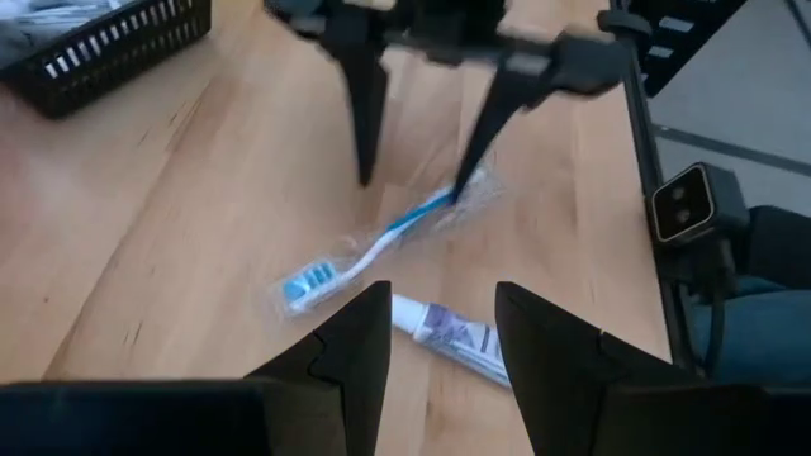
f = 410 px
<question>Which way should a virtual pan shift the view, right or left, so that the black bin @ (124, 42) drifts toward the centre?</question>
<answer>Left.</answer>
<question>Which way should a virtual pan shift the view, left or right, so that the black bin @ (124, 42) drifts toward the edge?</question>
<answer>Right.</answer>
